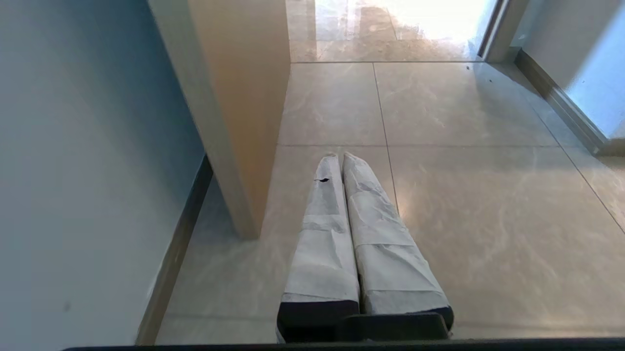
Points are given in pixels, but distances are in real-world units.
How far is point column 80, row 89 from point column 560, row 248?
1.133m
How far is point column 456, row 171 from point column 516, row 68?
0.818m
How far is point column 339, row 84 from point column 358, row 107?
0.199m
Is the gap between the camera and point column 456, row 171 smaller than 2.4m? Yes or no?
Yes
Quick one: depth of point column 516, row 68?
1.481m
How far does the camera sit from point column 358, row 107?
1.299m
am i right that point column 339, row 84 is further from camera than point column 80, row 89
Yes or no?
Yes
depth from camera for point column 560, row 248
0.842m
